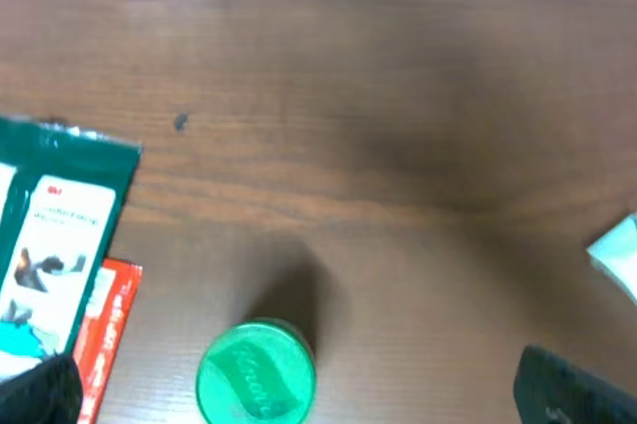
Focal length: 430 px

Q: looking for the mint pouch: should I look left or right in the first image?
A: Left
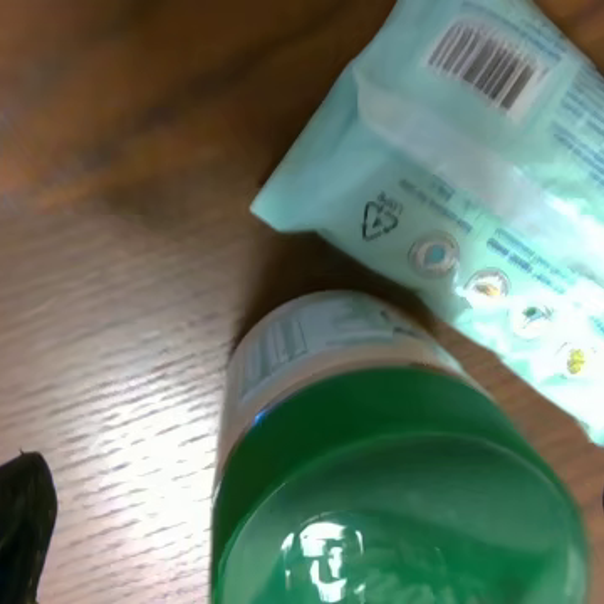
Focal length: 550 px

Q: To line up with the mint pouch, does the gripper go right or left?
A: Right
